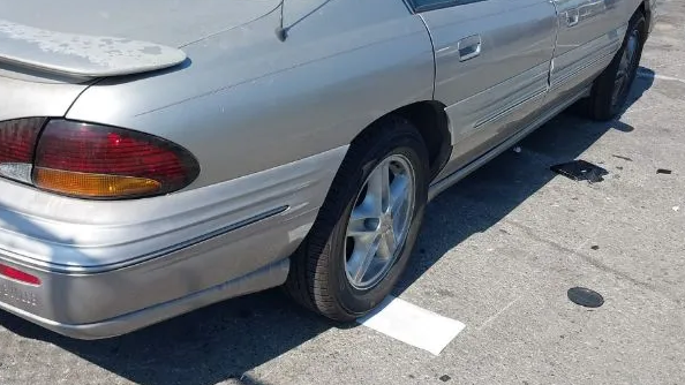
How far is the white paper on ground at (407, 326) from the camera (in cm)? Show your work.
Opposite edges: (361, 323), (464, 326)
Real span: about 38.1 cm
Span in pixels = sqrt((464 - 361)^2 + (326 - 323)^2) = 103 px
Focal length: about 820 px
Distance from the camera = focal length * real span / span in pixels = 820 * 38.1 / 103 = 303.3 cm
